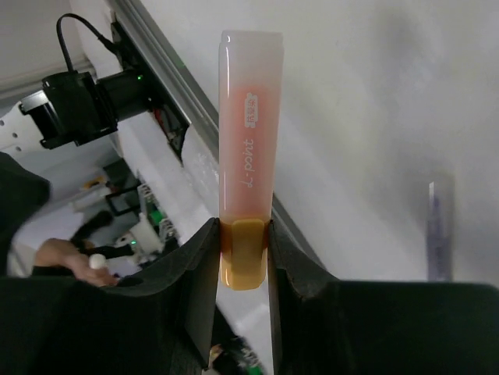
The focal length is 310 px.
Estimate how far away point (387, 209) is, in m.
0.203
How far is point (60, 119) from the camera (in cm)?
36.6
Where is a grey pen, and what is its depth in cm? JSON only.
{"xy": [439, 218], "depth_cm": 17.2}
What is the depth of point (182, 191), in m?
0.607
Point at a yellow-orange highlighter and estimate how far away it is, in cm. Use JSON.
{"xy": [252, 55], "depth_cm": 10.6}
